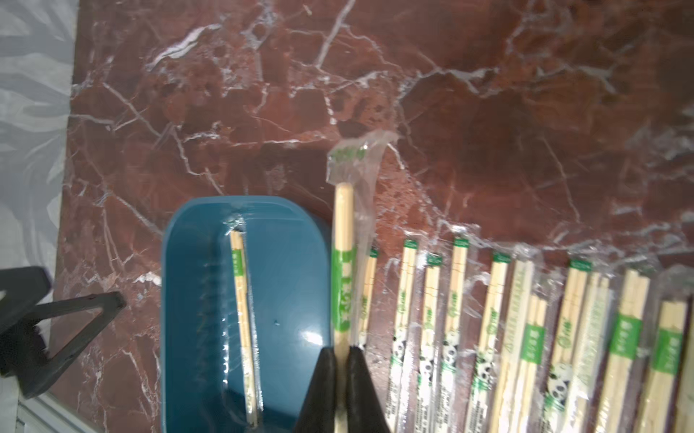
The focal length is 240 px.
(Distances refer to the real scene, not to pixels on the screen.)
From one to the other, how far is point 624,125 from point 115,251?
1.846ft

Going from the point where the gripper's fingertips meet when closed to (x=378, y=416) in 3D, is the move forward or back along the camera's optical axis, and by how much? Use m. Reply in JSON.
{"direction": "back", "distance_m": 0.033}

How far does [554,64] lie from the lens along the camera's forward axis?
0.610ft

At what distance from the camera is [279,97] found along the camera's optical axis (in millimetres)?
262

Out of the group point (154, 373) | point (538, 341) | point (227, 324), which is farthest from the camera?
point (154, 373)

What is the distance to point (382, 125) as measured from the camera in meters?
0.227

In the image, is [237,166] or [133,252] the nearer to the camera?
[237,166]

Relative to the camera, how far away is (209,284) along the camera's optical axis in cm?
26.5

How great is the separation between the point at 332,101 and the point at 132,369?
1.402 ft

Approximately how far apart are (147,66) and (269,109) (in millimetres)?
207

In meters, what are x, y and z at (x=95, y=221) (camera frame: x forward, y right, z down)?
(0.362, -0.363, 0.005)

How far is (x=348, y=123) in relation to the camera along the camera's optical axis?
0.238 m

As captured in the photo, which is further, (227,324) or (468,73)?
(227,324)

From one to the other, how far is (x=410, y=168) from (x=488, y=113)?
0.073 metres

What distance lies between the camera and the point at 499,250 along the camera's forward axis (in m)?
0.197

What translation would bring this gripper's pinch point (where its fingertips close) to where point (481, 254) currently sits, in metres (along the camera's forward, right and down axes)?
(0.106, 0.117, -0.022)

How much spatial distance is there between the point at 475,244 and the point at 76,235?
550 mm

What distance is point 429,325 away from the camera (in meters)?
0.211

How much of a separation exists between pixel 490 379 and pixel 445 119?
0.205 meters

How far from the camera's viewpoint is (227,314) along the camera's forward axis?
10.94 inches

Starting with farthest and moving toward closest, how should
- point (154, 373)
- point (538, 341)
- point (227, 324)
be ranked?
point (154, 373)
point (227, 324)
point (538, 341)

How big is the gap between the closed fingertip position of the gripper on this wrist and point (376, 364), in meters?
0.160

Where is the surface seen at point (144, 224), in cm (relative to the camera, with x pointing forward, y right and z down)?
(32.9, -26.4, 0.9)

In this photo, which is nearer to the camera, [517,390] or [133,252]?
[517,390]

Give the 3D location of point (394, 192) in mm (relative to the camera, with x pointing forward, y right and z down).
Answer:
(224, 51, -21)

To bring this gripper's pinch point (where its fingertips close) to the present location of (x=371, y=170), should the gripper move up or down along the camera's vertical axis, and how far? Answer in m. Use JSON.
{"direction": "up", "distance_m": 0.092}

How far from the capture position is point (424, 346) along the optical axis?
212 mm
